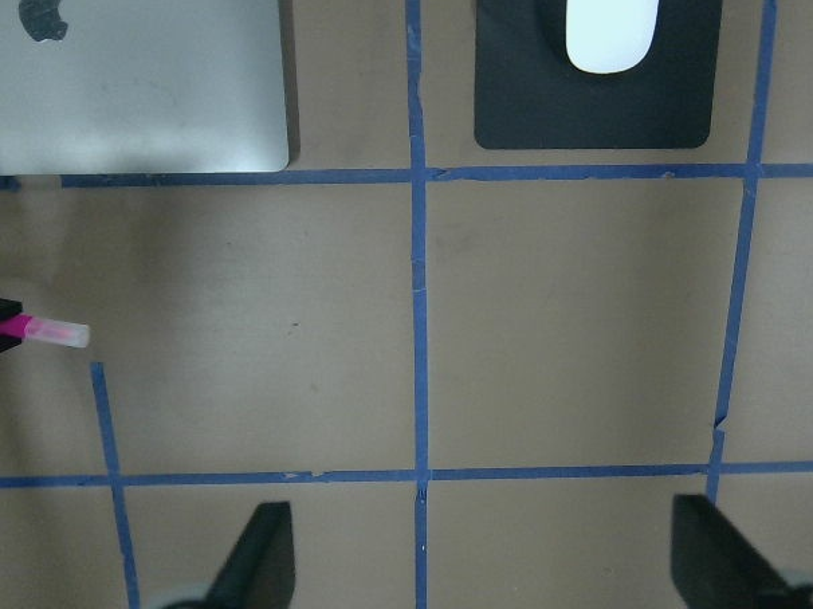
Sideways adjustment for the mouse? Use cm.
right: 10.0 centimeters
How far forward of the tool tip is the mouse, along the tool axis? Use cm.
approx. 25.9 centimeters
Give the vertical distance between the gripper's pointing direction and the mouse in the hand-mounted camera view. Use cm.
up: 21.1 centimeters
